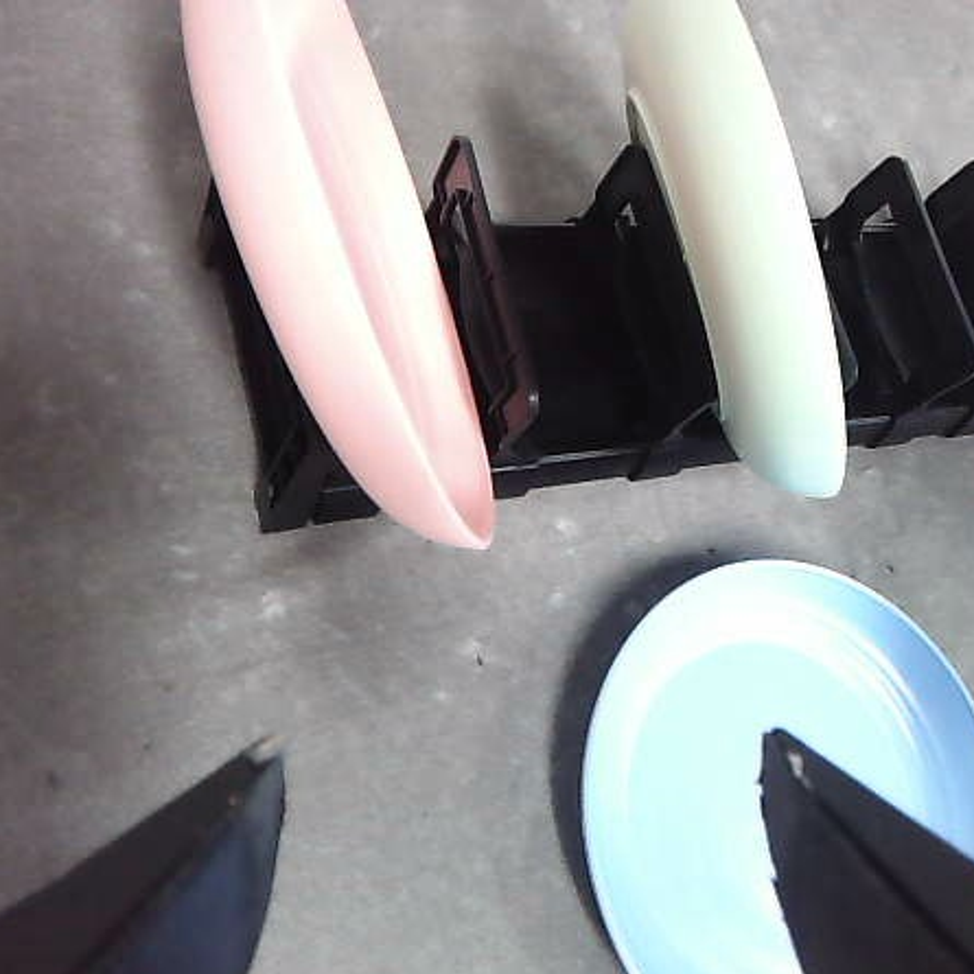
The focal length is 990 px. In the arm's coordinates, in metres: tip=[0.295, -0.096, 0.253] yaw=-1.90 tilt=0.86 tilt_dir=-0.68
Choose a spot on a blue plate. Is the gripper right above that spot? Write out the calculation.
Blue plate: at (716, 767)
Going straight down, the gripper lands at: (265, 907)
Gap right in the image: about 0.169 m
Gap up in the image: about 0.055 m
Image right, in the arm's axes = (cos(yaw), sin(yaw)) = (cos(-1.90), sin(-1.90)) = (-0.323, -0.946)
Image up, in the arm's axes = (-sin(yaw), cos(yaw)) = (0.946, -0.323)
Move = gap right * image right + gap up * image up = 0.169 * (-0.323, -0.946) + 0.055 * (0.946, -0.323) = (-0.003, -0.178) m
New position = tip + move = (0.295, -0.096) + (-0.003, -0.178) = (0.292, -0.274) m
Distance to move = sqrt((-0.003)^2 + (-0.178)^2) = 0.178 m
Lined up (within 0.02 m)? 0.178 >= 0.02, so no
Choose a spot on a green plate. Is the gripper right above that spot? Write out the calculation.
Green plate: at (736, 241)
Going straight down, the gripper lands at: (265, 907)
Gap right in the image: about 0.093 m
Gap up in the image: about 0.170 m
Image right, in the arm's axes = (cos(yaw), sin(yaw)) = (cos(-1.90), sin(-1.90)) = (-0.323, -0.946)
Image up, in the arm's axes = (-sin(yaw), cos(yaw)) = (0.946, -0.323)
Move = gap right * image right + gap up * image up = 0.093 * (-0.323, -0.946) + 0.170 * (0.946, -0.323) = (0.131, -0.143) m
New position = tip + move = (0.295, -0.096) + (0.131, -0.143) = (0.426, -0.239) m
Distance to move = sqrt(0.131^2 + (-0.143)^2) = 0.194 m
Lined up (within 0.02 m)? 0.194 >= 0.02, so no
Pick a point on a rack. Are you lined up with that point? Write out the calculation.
Rack: at (576, 327)
Going straight down, the gripper lands at: (265, 907)
Gap right in the image: about 0.102 m
Gap up in the image: about 0.231 m
Image right, in the arm's axes = (cos(yaw), sin(yaw)) = (cos(-1.90), sin(-1.90)) = (-0.323, -0.946)
Image up, in the arm's axes = (-sin(yaw), cos(yaw)) = (0.946, -0.323)
Move = gap right * image right + gap up * image up = 0.102 * (-0.323, -0.946) + 0.231 * (0.946, -0.323) = (0.186, -0.171) m
New position = tip + move = (0.295, -0.096) + (0.186, -0.171) = (0.481, -0.267) m
Distance to move = sqrt(0.186^2 + (-0.171)^2) = 0.253 m
Lined up (within 0.02 m)? 0.253 >= 0.02, so no
